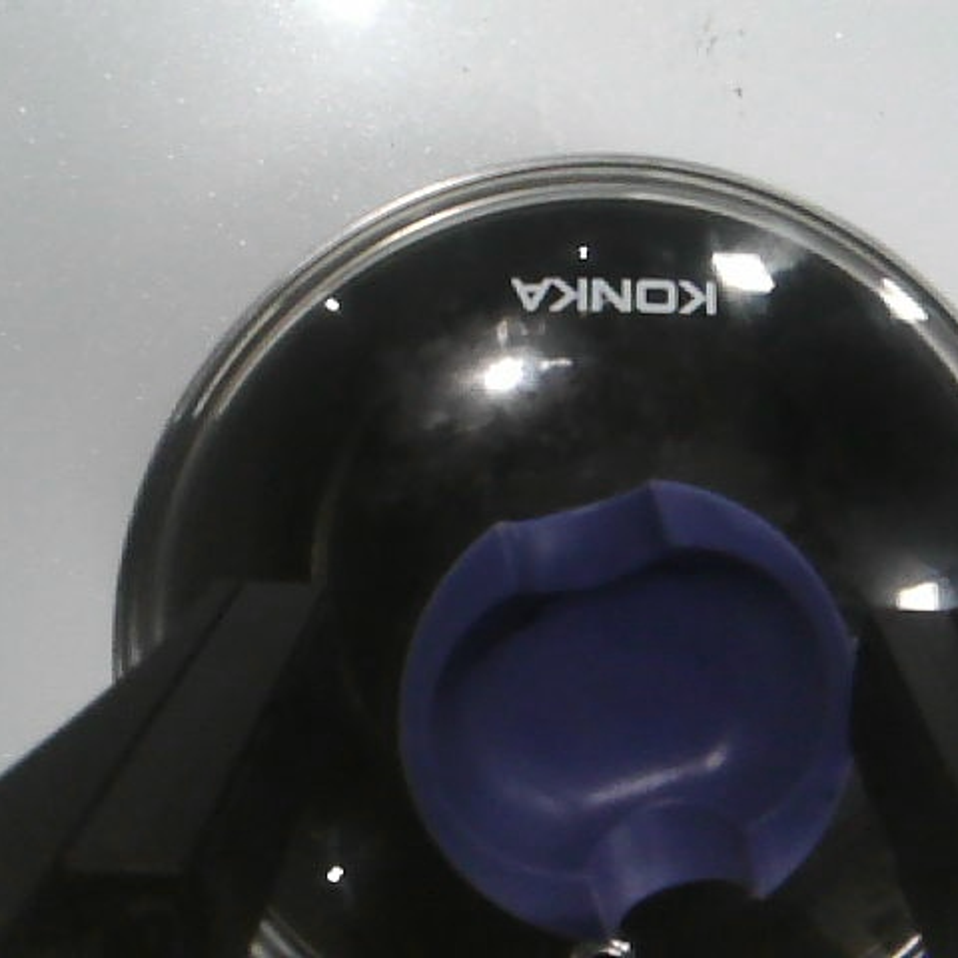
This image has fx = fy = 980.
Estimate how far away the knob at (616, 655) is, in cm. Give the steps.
True size ≈ 5.1 cm
Opposite edges: (577, 507), (677, 885)
Apparent size = √((677 − 577)² + (885 − 507)²) = 391 px
Distance = focal length × true size ÷ apparent size = 980 × 5.1 ÷ 391 = 12.8 cm
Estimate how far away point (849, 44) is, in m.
0.268
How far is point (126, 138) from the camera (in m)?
0.262
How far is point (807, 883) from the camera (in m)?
0.174
